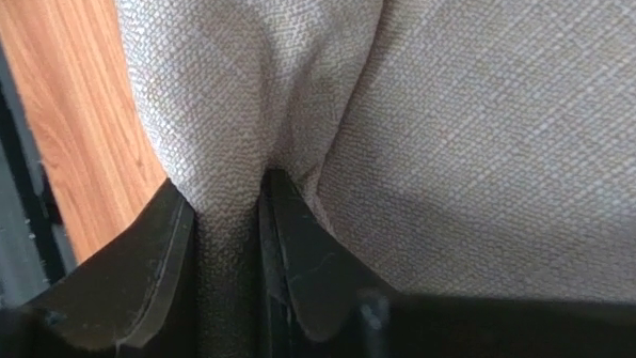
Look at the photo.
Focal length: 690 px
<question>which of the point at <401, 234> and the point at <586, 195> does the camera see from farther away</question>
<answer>The point at <401, 234></answer>
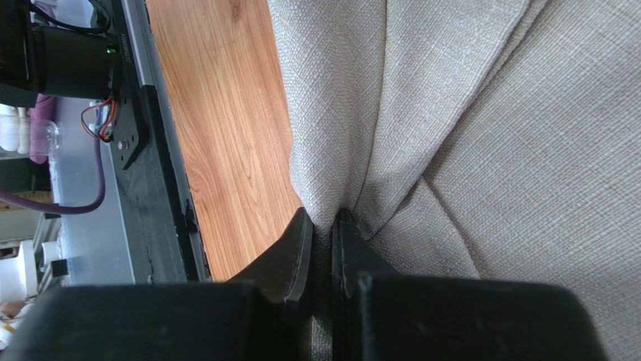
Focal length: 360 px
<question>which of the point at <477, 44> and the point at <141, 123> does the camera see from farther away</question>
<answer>The point at <141, 123></answer>
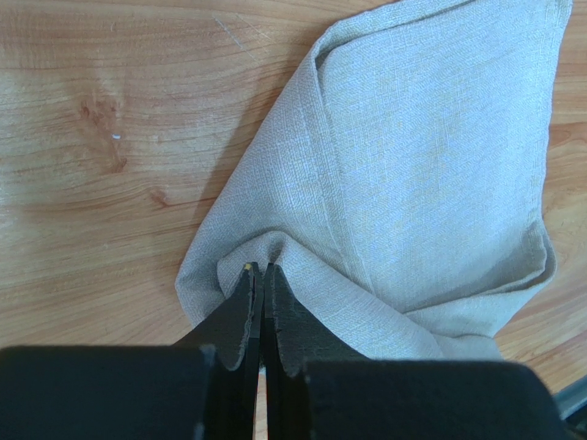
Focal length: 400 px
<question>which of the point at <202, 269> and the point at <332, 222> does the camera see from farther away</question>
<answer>The point at <332, 222></answer>
